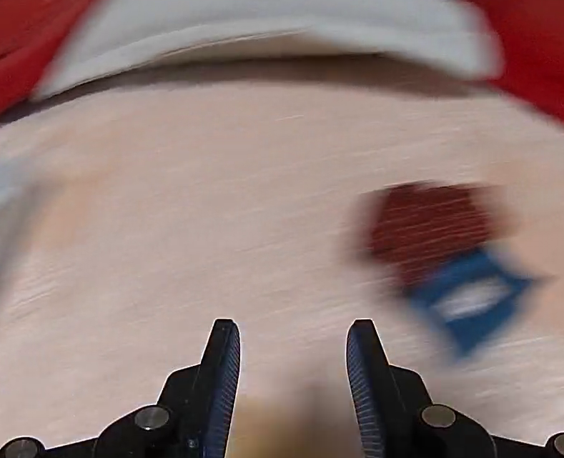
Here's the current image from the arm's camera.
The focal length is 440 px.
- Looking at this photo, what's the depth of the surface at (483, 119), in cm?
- 33.6 centimeters
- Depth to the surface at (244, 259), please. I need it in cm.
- 27.3 centimeters
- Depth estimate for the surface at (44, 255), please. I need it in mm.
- 288 millimeters
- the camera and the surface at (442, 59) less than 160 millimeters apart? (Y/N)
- N
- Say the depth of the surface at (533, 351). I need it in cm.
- 21.3 centimeters
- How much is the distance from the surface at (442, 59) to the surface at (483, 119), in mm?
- 64 millimeters
